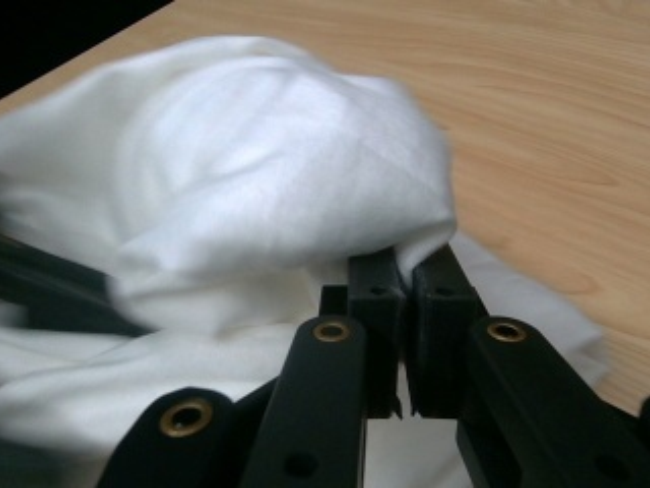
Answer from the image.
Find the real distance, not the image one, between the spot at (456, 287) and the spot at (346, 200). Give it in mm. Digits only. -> 28
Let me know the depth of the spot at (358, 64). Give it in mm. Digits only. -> 342
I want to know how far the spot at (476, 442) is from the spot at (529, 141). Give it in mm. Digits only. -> 221
